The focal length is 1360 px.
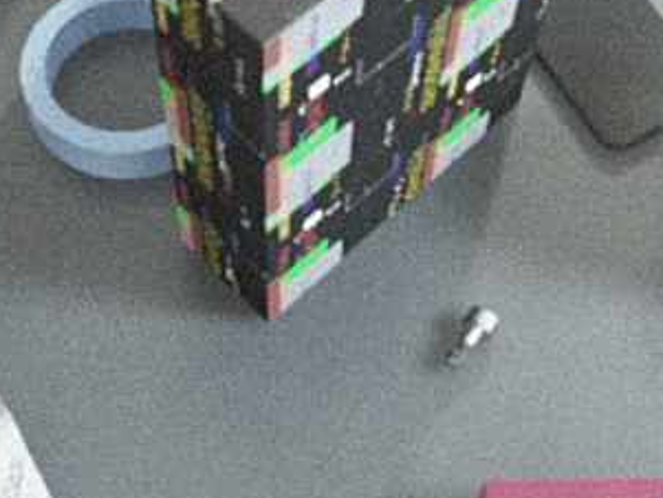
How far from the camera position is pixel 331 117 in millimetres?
494

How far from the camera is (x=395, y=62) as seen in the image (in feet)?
1.651

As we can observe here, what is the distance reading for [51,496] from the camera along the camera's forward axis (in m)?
0.566

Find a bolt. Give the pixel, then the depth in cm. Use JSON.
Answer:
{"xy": [472, 331], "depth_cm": 59.2}

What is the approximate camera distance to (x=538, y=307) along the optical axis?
61.1 centimetres

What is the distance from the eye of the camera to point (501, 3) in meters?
0.544

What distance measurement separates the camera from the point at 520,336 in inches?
23.79

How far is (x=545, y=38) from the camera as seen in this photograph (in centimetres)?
66.8

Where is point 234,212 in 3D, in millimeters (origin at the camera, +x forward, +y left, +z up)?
(539, 38, 15)

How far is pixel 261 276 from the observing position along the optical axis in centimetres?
56.7
